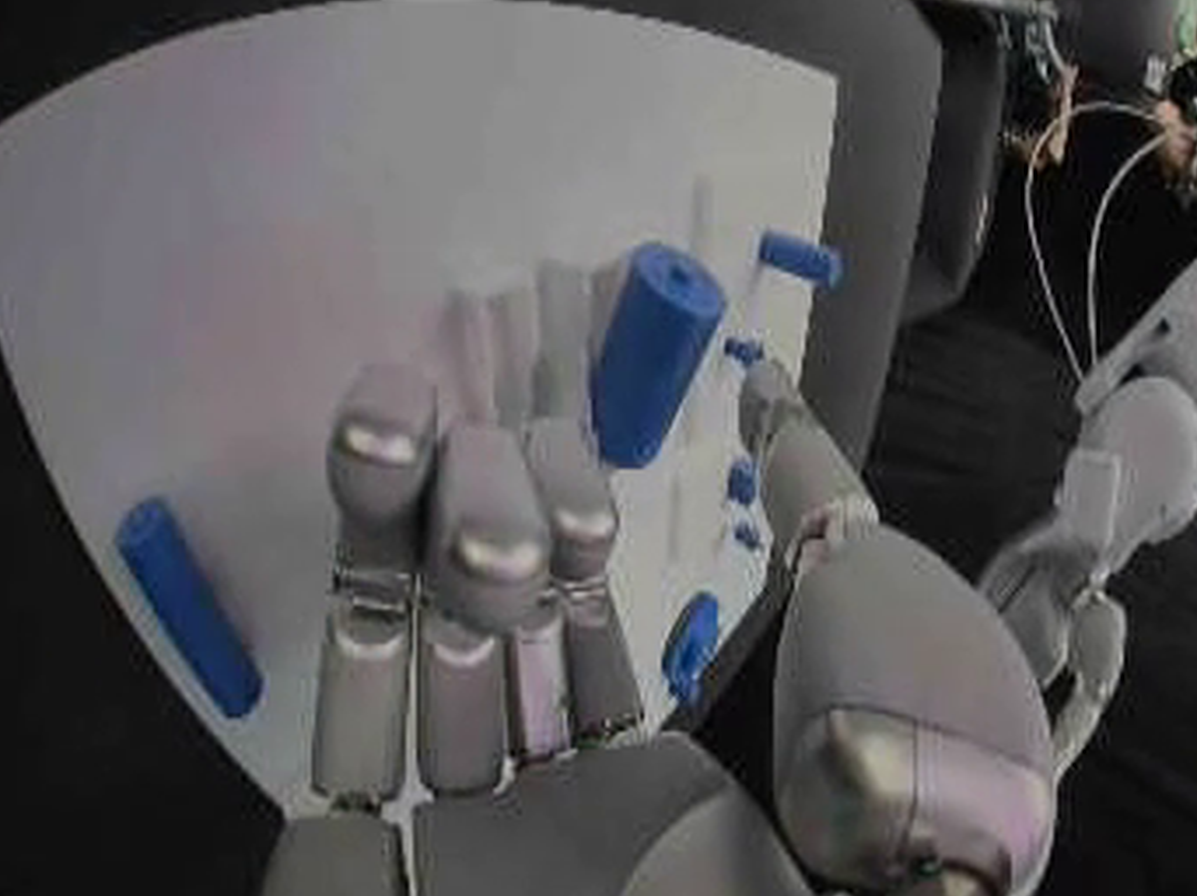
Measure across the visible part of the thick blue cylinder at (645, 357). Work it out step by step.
Real size ≈ 3.4 cm
Edges: (600, 341), (696, 376)
Size in the image = √((696 - 600)² + (376 - 341)²) = 102 px
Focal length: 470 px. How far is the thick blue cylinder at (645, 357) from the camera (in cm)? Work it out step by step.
Depth = focal length × real size / size in the image = 470 × 3.4 / 102 = 15.7 cm
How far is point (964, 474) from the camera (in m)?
1.42
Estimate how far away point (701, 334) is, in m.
0.15
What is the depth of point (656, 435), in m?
0.17
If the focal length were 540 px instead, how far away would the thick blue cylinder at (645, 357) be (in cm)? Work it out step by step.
Depth = focal length × real size / size in the image = 540 × 3.4 / 102 = 18.0 cm
